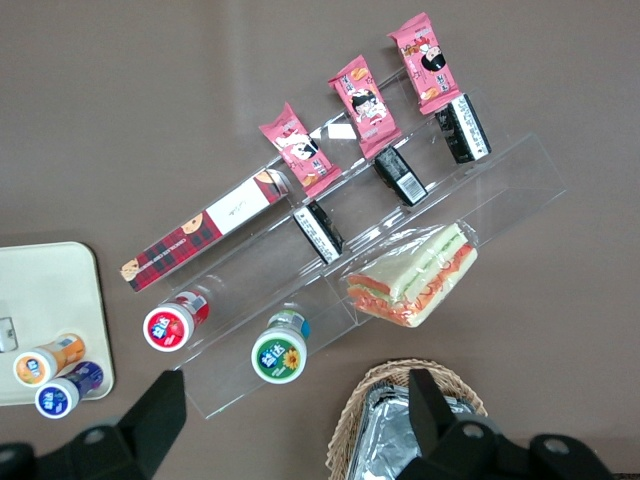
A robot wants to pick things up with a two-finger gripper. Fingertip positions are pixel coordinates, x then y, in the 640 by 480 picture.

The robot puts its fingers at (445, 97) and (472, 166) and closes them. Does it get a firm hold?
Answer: Yes

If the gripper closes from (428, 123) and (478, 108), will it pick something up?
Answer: Yes

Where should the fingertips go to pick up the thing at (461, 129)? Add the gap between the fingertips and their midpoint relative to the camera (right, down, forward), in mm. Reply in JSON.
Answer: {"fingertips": [[449, 97], [479, 161]], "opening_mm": 86, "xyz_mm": [170, -134, 464]}

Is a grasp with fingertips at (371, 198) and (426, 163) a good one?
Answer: Yes

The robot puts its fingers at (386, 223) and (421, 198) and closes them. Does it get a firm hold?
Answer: No

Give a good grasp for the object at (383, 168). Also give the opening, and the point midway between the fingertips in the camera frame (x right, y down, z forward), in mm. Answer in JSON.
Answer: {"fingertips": [[379, 191], [414, 164]], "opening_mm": 53, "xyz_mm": [89, -77, 475]}

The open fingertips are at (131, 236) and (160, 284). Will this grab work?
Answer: No

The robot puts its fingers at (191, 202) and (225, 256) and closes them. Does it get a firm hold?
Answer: Yes

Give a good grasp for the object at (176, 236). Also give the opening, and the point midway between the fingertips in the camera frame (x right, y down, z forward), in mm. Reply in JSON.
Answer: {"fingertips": [[195, 210], [221, 248]], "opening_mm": 61, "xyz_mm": [-158, -15, 524]}

